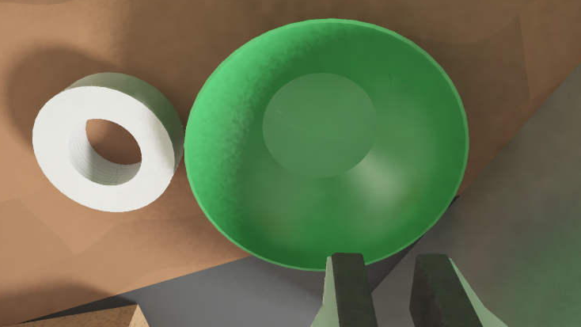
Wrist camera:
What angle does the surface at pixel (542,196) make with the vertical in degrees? about 0°
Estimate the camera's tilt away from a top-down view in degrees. about 29°
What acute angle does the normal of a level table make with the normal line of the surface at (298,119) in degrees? about 0°
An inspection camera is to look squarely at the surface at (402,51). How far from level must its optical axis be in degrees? about 30°
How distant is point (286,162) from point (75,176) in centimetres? about 9.3cm
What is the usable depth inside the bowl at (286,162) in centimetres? about 3.2cm
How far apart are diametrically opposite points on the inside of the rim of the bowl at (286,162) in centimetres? about 10.5cm
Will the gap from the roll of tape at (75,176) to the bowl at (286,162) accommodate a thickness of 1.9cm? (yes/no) no
